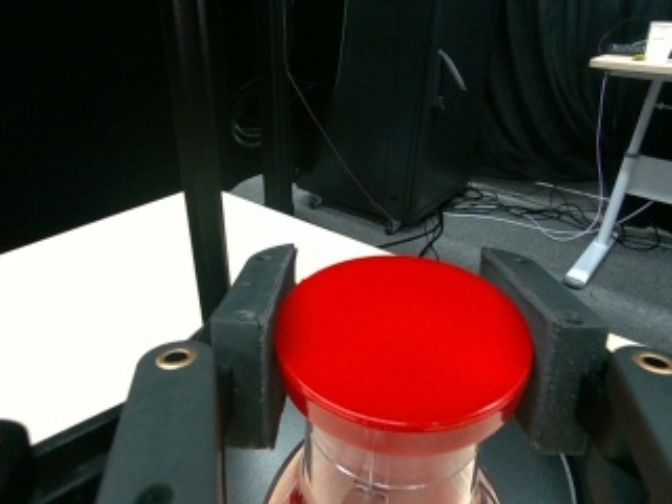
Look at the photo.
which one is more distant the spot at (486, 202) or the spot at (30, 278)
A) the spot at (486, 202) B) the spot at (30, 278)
A) the spot at (486, 202)
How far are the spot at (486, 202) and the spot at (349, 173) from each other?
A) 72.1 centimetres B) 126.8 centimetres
A) 72.1 centimetres
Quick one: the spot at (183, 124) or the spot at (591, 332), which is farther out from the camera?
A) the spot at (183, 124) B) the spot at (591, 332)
A) the spot at (183, 124)
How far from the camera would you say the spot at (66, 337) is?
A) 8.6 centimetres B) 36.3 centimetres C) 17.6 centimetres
B) 36.3 centimetres
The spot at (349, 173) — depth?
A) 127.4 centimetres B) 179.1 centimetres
B) 179.1 centimetres
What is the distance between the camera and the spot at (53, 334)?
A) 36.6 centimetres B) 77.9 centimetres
A) 36.6 centimetres
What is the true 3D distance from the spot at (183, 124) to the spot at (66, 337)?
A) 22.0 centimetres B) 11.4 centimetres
A) 22.0 centimetres
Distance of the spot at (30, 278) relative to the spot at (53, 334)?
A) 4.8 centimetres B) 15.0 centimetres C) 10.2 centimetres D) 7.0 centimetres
C) 10.2 centimetres
